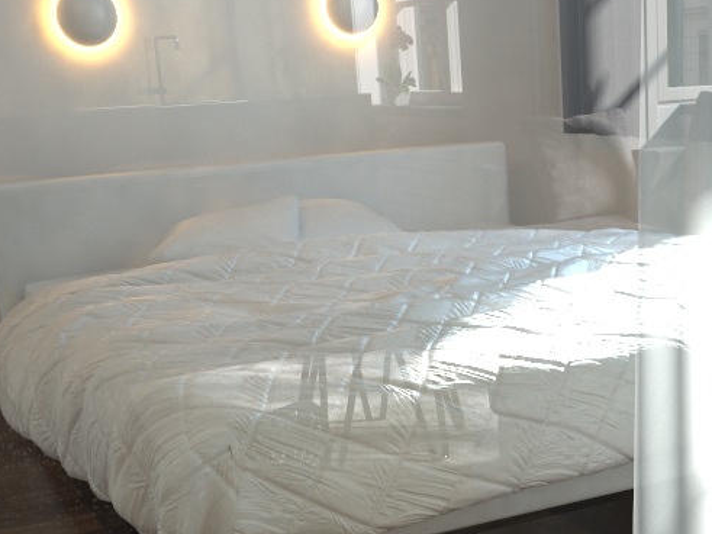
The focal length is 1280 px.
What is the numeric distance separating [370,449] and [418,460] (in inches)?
3.0

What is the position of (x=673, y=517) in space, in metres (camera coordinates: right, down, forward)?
(0.49, 0.38, 1.92)

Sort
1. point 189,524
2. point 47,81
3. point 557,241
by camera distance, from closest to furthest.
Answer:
point 47,81 < point 189,524 < point 557,241

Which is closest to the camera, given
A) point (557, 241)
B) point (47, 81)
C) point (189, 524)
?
point (47, 81)

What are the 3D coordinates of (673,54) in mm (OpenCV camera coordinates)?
(446, -298, 1818)

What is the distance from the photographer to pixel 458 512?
1780 mm

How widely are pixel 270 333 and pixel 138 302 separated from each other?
0.17m

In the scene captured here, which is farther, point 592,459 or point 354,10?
point 592,459

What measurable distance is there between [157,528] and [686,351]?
0.82 m

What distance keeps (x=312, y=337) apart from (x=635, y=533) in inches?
24.2

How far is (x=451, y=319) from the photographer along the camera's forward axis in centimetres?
174

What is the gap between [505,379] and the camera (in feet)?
5.85

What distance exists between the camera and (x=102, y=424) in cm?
159

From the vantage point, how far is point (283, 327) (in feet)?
5.43

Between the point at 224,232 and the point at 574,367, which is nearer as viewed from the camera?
the point at 224,232

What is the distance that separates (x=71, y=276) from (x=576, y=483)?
30.5 inches

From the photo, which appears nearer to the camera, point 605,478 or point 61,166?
point 61,166

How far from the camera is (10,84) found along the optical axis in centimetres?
151

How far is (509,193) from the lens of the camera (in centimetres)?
175

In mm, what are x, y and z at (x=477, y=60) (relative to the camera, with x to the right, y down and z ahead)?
(160, -266, 1710)

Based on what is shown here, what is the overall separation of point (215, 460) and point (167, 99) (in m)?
0.44

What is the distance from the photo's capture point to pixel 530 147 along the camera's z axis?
1752mm

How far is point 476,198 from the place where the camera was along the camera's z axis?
1732 mm
